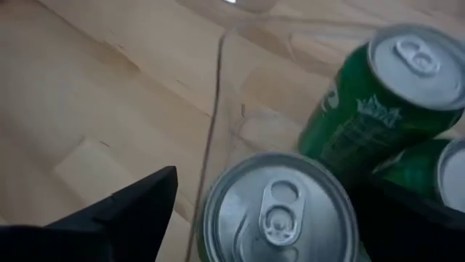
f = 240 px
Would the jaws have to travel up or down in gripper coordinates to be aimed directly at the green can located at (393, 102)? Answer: up
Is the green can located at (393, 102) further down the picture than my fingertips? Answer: no
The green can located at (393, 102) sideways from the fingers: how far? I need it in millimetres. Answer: right 66
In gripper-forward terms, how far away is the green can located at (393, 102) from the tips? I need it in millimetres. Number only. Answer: 15
